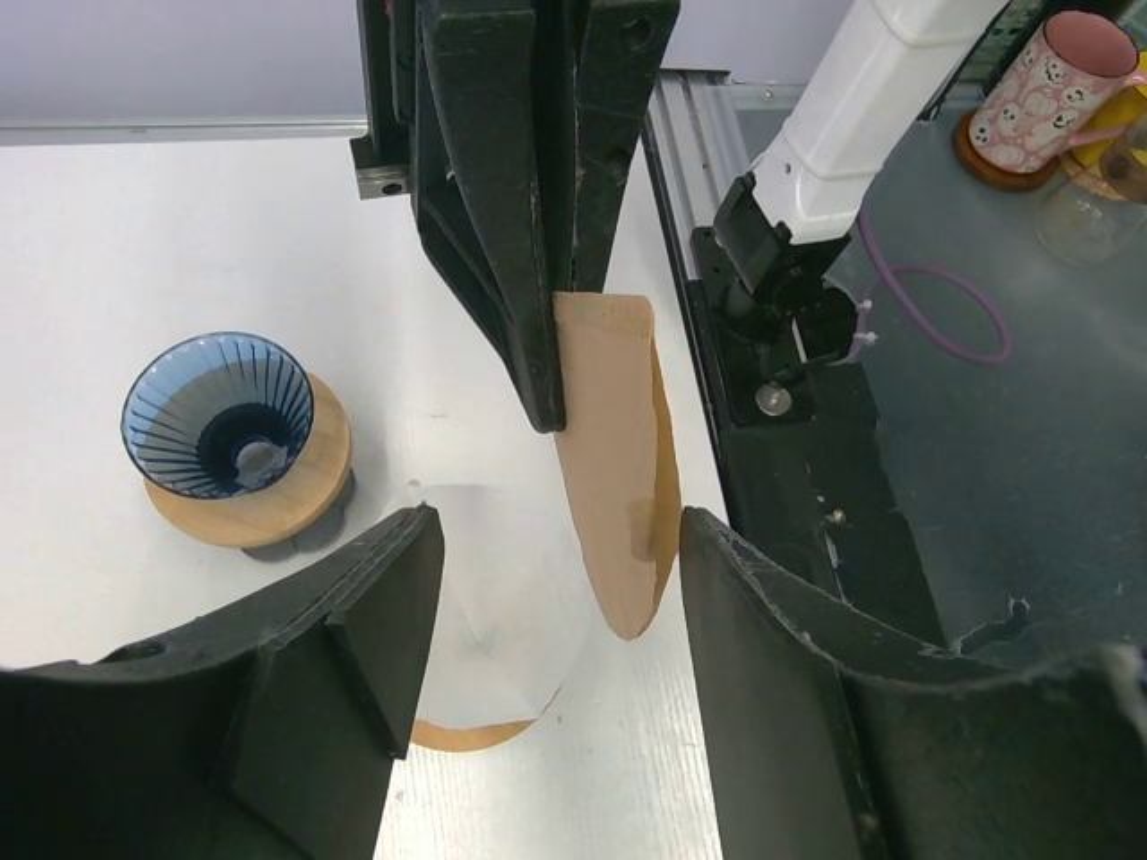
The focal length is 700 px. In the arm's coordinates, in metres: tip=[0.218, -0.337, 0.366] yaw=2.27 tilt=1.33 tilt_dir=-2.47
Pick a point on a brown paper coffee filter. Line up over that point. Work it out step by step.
Brown paper coffee filter: at (615, 443)
Going straight down, the gripper lands at: (538, 639)
Gap right in the image ≈ 0.014 m
Gap up in the image ≈ 0.022 m
Image right, in the arm's axes = (cos(yaw), sin(yaw)) = (cos(2.27), sin(2.27)) = (-0.644, 0.765)
Image up, in the arm's axes = (-sin(yaw), cos(yaw)) = (-0.765, -0.644)
Move = gap right · image right + gap up · image up = 0.014 · (-0.644, 0.765) + 0.022 · (-0.765, -0.644) = (-0.026, -0.003) m
Goal = tip + move = (0.218, -0.337) + (-0.026, -0.003) = (0.192, -0.340) m
Length of the move = √((-0.026)² + (-0.003)²) = 0.026 m
Already lined up (within 0.02 m)? 0.026 ≥ 0.02, so no
